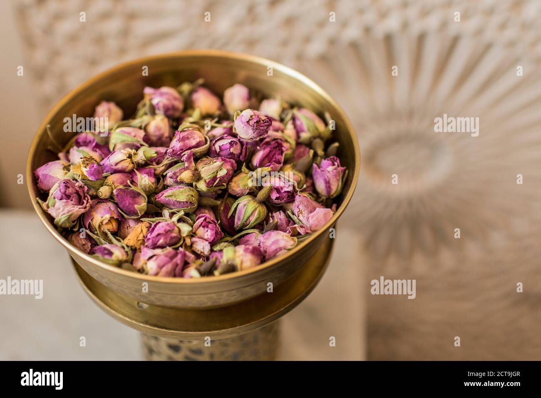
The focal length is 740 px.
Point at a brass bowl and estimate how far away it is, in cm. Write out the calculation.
Location: (216, 79)
Edge pixels: (29, 163), (359, 166)
Size in pixels = sqrt((359 - 29)**2 + (166 - 163)**2) = 330 px
True size ~ 15.8 cm
Depth = focal length * true size / size in pixels = 740 * 15.8 / 330 = 35.4 cm
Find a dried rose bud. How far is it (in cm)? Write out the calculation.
Location: (67, 202)
Edge pixels: (55, 224), (78, 182)
Size in pixels = sqrt((78 - 55)**2 + (224 - 182)**2) = 48 px
True size ~ 2.0 cm
Depth = focal length * true size / size in pixels = 740 * 2.0 / 48 = 30.8 cm
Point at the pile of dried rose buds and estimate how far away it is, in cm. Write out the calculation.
Location: (194, 182)
Edge pixels: (39, 200), (342, 167)
Size in pixels = sqrt((342 - 39)**2 + (200 - 167)**2) = 305 px
True size ~ 13.2 cm
Depth = focal length * true size / size in pixels = 740 * 13.2 / 305 = 32.0 cm
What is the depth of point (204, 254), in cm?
30.9
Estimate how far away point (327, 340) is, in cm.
46.3
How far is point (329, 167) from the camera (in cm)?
33.2
